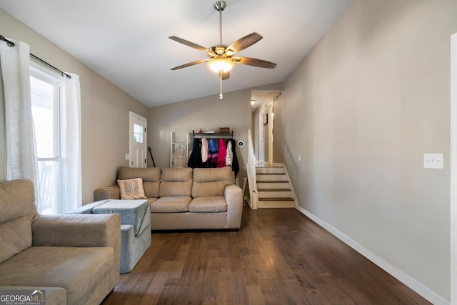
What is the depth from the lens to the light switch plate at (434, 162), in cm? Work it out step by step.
Edges: (423, 161), (443, 161)
Actual size parallel to the image plane ≈ 16.1 cm
Apparent size = 443 - 423 = 20 px
Focal length ≈ 200 px
Depth = focal length × actual size / apparent size = 200 × 16.1 / 20 = 161.0 cm
